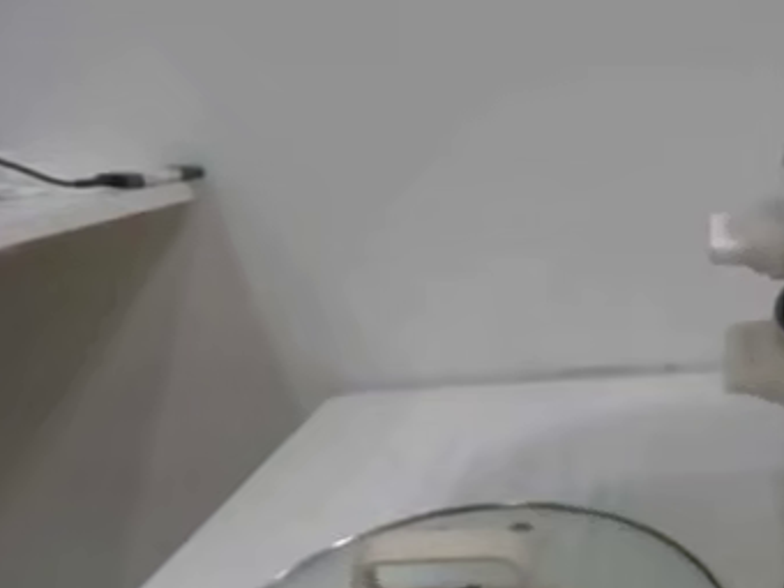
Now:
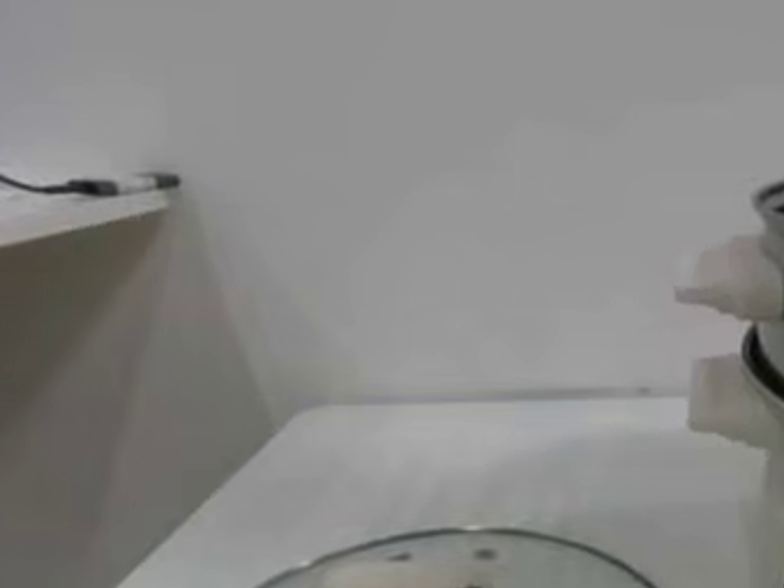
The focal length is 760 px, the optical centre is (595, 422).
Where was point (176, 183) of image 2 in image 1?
[200, 174]
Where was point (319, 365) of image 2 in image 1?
[346, 350]
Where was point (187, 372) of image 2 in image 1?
[218, 362]
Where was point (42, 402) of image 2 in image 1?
[78, 396]
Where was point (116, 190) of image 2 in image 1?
[143, 182]
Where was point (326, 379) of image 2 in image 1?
[353, 364]
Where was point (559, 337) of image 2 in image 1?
[583, 314]
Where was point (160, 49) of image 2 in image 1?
[179, 41]
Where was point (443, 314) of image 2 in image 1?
[467, 295]
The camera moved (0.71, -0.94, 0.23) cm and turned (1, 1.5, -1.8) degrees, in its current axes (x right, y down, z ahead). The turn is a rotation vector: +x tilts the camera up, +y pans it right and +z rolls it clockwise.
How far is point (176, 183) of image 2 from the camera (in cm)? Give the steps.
In image 1: (200, 174)
Lens distortion: small
Corrected for the turn = (200, 174) rotated by (-1, -1.5, 1.8) degrees = (185, 173)
Disparity in y = 173 - 183 = -10 px
Pixels from centre = 173 - 422 = -249 px
Depth = (focal length × move down - pixels from centre × move ahead) / disparity = (760 × (-0.94) - (-249) × 0.23) / (-10) = (-714.4 - (-57.27)) / (-10) = -657.13 / (-10) = 65.7 cm
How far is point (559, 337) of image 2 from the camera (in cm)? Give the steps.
In image 1: (583, 314)
Lens distortion: small
Corrected for the turn = (583, 314) rotated by (-1, -1.5, 1.8) degrees = (566, 327)
Disparity in y = 327 - 337 = -10 px
Pixels from centre = 327 - 422 = -95 px
Depth = (focal length × move down - pixels from centre × move ahead) / disparity = (760 × (-0.94) - (-95) × 0.23) / (-10) = (-714.4 - (-21.85)) / (-10) = -692.55 / (-10) = 69.3 cm
